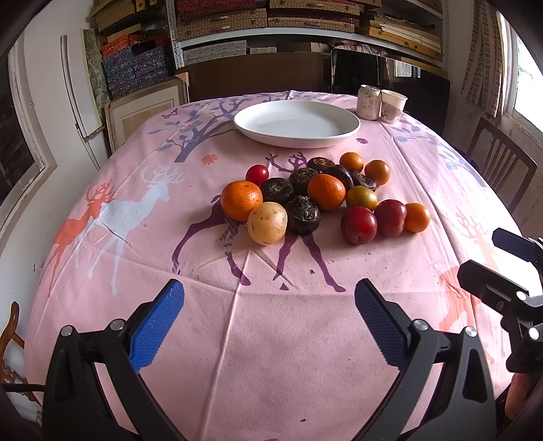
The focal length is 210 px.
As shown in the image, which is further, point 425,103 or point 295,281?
point 425,103

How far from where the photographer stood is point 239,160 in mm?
324

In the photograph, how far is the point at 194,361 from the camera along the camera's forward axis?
0.435 ft

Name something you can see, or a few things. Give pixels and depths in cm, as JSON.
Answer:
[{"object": "pale yellow fruit", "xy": [266, 223], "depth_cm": 19.2}, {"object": "cherry tomato", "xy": [257, 174], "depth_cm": 26.2}, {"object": "empty white plate", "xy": [296, 124], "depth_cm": 41.8}]

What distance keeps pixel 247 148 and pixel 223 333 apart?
296 mm

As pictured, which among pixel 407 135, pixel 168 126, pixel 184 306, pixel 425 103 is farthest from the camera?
pixel 425 103

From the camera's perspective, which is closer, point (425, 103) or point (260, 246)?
point (260, 246)

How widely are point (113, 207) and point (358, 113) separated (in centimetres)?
59.2

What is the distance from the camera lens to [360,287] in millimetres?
104

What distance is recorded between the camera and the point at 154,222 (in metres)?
0.244

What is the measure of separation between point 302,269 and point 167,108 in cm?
130.1

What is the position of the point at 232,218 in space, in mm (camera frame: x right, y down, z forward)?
(-43, -5, 242)

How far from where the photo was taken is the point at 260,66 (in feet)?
3.182

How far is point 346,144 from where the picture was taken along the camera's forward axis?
0.358m

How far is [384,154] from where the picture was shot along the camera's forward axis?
33.3 cm

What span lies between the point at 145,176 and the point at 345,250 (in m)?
0.334

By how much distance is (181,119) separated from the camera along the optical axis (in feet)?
1.690

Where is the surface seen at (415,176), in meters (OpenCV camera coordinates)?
(0.252, -0.080, 0.288)
